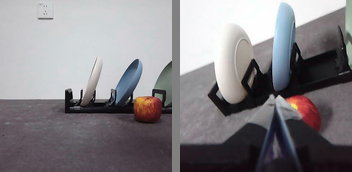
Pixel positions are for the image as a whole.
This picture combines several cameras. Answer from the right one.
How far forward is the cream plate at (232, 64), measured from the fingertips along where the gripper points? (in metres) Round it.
About 0.31 m
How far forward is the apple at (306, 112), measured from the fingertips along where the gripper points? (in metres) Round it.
About 0.17 m
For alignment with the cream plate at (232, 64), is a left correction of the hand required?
Yes
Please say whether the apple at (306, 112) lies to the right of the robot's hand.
Yes
